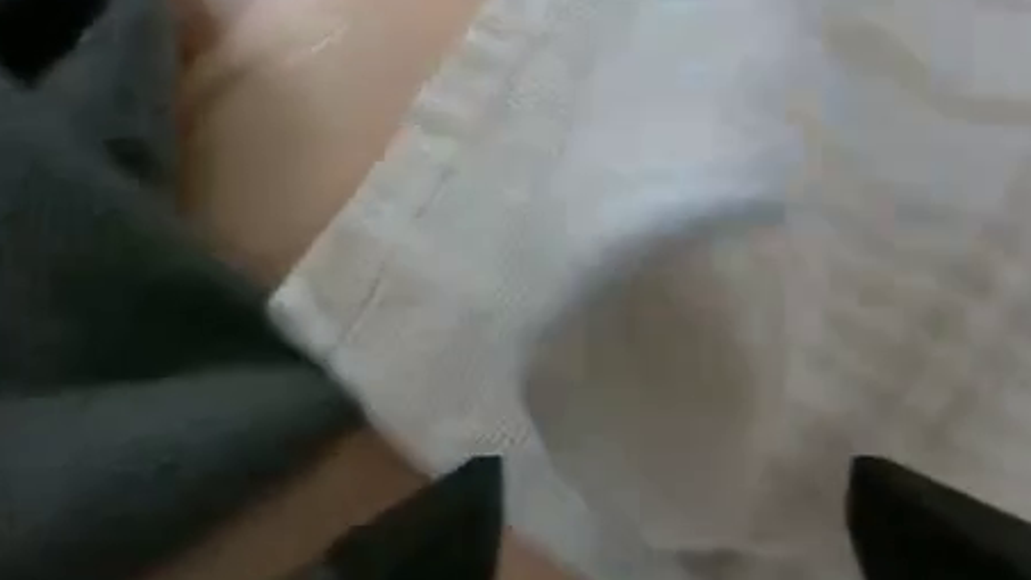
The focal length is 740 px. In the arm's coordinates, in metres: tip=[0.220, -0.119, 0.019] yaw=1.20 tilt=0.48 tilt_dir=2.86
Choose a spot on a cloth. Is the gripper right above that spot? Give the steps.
Cloth: at (99, 401)
Spot straight below the gripper: (671, 481)
Gap right in the image ~ -0.109 m
Gap up in the image ~ 0.016 m
Image right, in the arm's axes = (cos(yaw), sin(yaw)) = (cos(1.20), sin(1.20)) = (0.362, 0.932)
Image up, in the arm's axes = (-sin(yaw), cos(yaw)) = (-0.932, 0.362)
Move = gap right * image right + gap up * image up = -0.109 * (0.362, 0.932) + 0.016 * (-0.932, 0.362) = (-0.054, -0.096) m
New position = tip + move = (0.220, -0.119) + (-0.054, -0.096) = (0.166, -0.215) m
Length of the move = sqrt((-0.054)**2 + (-0.096)**2) = 0.110 m
Lined up (within 0.02 m)? 0.110 >= 0.02, so no
